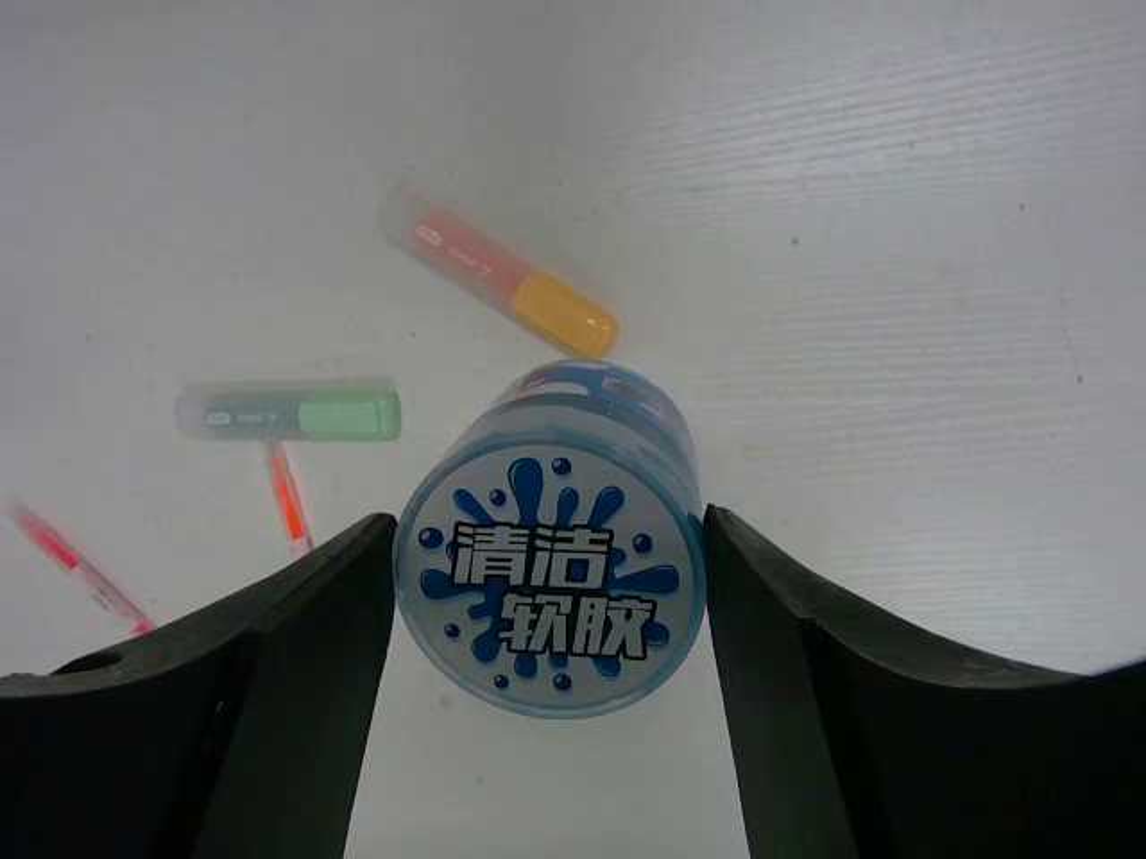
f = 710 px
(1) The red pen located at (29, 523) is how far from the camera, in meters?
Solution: approximately 0.400 m
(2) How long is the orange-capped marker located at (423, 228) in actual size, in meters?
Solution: approximately 0.119 m
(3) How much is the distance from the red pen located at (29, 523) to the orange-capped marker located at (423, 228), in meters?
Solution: approximately 0.297 m
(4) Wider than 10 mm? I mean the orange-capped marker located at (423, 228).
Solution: yes
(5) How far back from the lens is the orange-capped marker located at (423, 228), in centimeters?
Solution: approximately 31.1 cm
